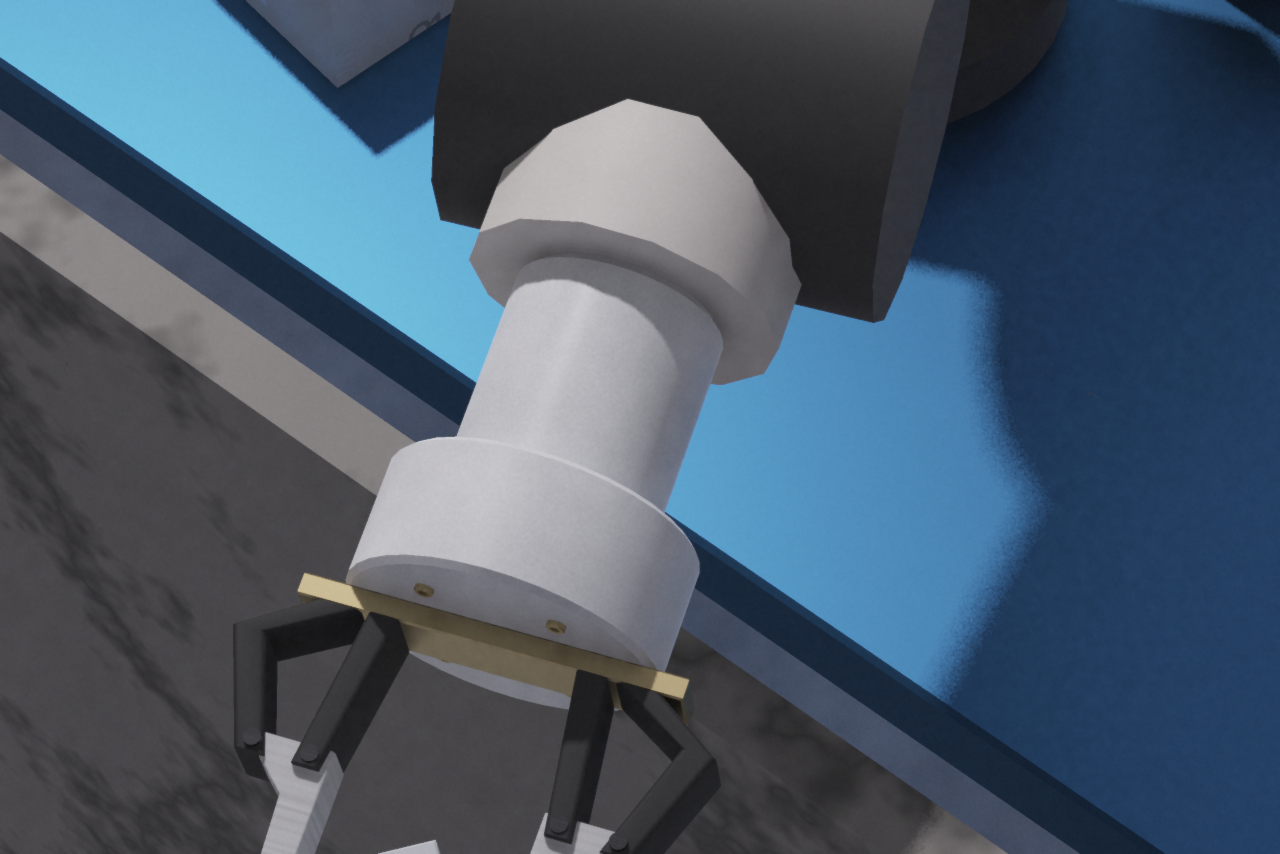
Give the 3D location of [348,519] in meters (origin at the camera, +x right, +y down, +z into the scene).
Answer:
(-0.081, 0.026, 1.261)

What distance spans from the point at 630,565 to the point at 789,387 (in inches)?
12.68

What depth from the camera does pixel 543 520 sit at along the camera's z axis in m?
1.084

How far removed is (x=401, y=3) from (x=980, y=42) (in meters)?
0.187

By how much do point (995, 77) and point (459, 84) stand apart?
0.354 m

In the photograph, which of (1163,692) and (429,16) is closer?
(1163,692)

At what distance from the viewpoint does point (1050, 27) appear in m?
1.466

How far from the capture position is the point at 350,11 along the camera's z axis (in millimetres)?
1445

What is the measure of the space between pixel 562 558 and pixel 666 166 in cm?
10.7

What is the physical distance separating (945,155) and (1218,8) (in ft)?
0.363

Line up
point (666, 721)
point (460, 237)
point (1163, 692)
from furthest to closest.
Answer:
point (460, 237), point (1163, 692), point (666, 721)

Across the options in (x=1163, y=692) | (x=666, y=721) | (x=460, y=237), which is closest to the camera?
(x=666, y=721)

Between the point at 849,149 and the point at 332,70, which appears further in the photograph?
the point at 332,70

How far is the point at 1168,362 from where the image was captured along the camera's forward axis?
1.412 m

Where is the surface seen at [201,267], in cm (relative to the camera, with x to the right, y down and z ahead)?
(-21.8, -7.9, 224.5)

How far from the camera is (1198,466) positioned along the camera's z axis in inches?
54.74

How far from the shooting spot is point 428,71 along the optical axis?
1475mm

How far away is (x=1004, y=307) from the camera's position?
1.423m

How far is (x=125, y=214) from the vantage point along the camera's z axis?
7.425 ft

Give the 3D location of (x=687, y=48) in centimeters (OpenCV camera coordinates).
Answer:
(1.2, -9.4, 112.6)

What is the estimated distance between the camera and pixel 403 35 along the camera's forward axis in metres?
1.476

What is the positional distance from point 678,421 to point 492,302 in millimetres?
305

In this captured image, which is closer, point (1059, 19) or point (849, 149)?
point (849, 149)
